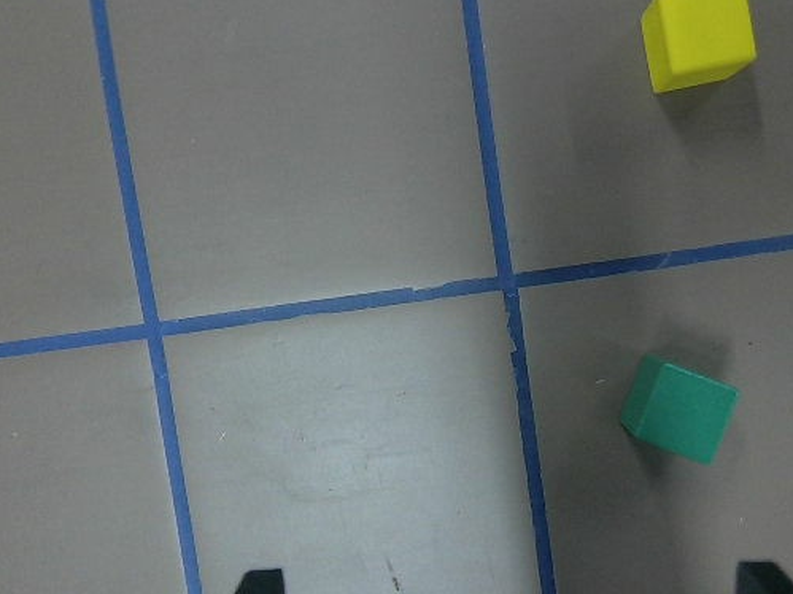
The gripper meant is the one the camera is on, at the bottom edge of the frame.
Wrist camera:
Question: What is the Euclidean distance from the gripper fingertips to the block near (695,24)? (in millimeters) Format: JSON
Answer: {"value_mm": 371}

